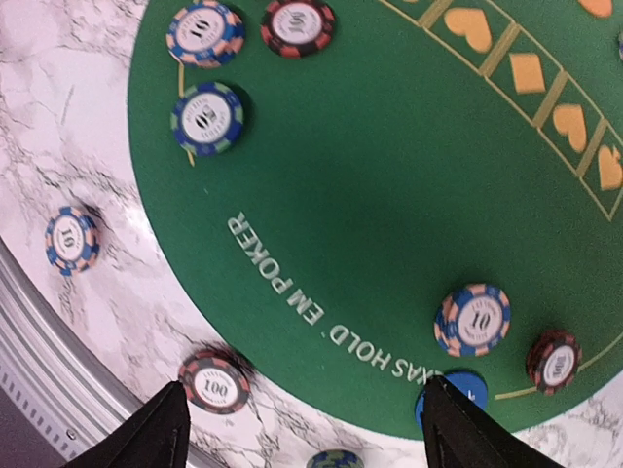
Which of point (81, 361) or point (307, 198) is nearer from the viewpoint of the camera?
point (307, 198)

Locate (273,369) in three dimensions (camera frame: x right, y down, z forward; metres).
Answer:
(-0.018, 0.079, 0.182)

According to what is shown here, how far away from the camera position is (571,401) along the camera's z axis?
0.175 m

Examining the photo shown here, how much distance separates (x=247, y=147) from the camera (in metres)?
0.174

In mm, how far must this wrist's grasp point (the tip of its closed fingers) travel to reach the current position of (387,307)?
94

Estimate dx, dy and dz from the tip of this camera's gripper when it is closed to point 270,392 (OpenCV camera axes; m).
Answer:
(-0.021, 0.045, 0.093)

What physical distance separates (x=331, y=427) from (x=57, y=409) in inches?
8.91

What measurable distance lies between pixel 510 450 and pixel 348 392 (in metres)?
0.139

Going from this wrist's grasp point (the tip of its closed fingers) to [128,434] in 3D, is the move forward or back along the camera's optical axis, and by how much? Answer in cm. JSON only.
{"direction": "back", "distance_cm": 3.2}

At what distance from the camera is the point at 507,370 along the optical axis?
175 millimetres

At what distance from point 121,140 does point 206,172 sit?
0.206 ft

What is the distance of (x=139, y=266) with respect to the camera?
0.605ft

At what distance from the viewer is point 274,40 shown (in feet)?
0.530

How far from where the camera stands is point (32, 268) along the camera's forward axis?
0.190m

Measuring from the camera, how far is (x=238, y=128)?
0.536 ft

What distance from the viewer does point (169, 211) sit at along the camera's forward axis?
0.179 metres

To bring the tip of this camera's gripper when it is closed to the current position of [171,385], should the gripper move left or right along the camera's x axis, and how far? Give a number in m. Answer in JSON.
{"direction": "left", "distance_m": 0.039}

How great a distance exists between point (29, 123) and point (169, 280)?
166 millimetres

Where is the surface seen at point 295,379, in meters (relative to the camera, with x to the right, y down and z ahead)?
(-0.005, 0.086, 0.182)

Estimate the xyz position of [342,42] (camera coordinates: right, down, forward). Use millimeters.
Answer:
(21, -105, 166)

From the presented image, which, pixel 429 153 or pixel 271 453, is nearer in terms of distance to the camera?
pixel 429 153

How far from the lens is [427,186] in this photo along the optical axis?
0.557 ft

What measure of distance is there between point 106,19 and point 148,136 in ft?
0.342

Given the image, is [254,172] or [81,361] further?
[81,361]

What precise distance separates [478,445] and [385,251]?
122mm
